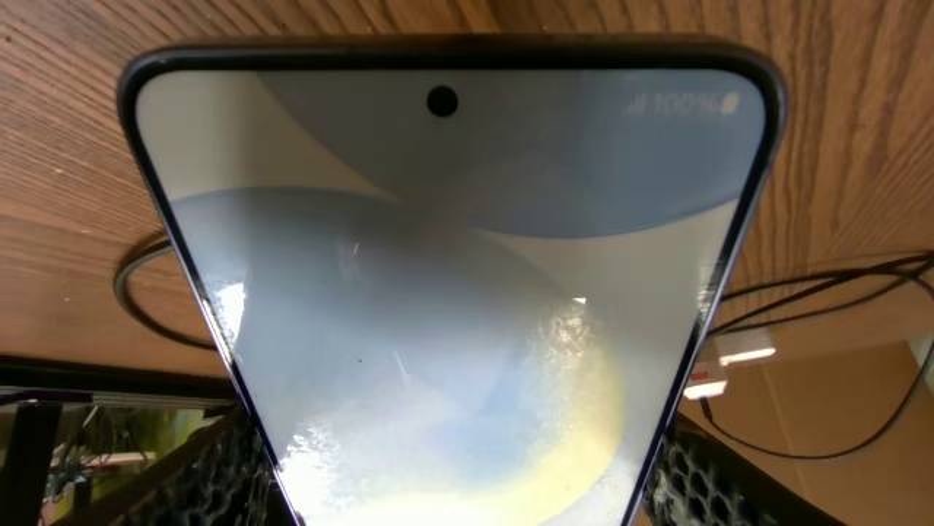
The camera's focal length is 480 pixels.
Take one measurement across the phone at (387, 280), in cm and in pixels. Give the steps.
Actual size ~ 7.8 cm
Edge pixels: (190, 280), (723, 282)
Apparent size = sqrt((723 - 190)**2 + (282 - 280)**2) = 533 px
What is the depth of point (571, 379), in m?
0.079
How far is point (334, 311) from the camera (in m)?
0.073
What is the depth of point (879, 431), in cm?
75.5
